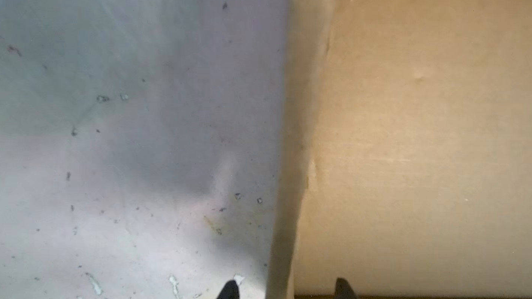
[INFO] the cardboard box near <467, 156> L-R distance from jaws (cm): right 8.8
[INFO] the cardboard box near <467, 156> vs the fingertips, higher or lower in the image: higher
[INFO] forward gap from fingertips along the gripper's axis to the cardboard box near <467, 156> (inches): 1.6
